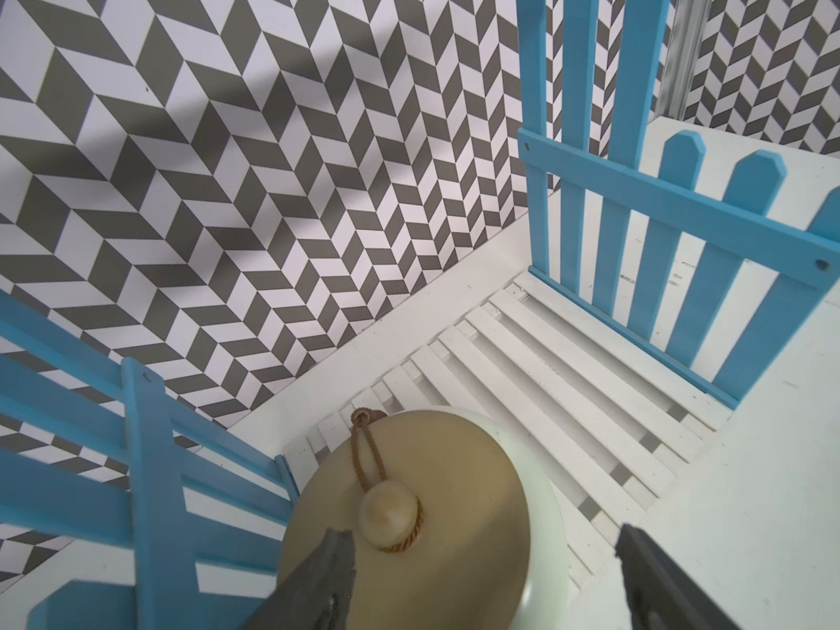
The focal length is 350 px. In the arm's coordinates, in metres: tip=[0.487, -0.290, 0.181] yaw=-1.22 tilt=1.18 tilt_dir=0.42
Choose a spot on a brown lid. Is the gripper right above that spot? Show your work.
Brown lid: pixel (453, 583)
Where the gripper would land: (487, 566)
Error right in the image ≈ -0.012 m
Error up in the image ≈ -0.004 m
Image right, in the arm's axes = (cos(yaw), sin(yaw)) = (cos(-1.22), sin(-1.22)) = (0.344, -0.939)
Image up, in the arm's axes = (-sin(yaw), cos(yaw)) = (0.939, 0.344)
Move = error right * image right + error up * image up = -0.012 * (0.344, -0.939) + (-0.004) * (0.939, 0.344) = (-0.008, 0.010) m
New position = tip + move = (0.487, -0.290) + (-0.008, 0.010) = (0.479, -0.280) m
Length of the move = sqrt((-0.008)^2 + 0.010^2) = 0.013 m
Lined up (within 0.02 m)? 0.013 < 0.02, so yes
